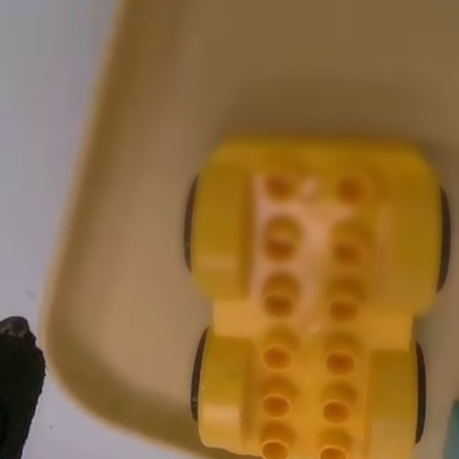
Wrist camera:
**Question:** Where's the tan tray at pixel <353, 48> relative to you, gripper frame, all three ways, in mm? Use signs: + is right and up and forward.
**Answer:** 18, 35, 66

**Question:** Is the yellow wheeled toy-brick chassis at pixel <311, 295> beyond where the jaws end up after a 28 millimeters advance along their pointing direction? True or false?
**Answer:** True

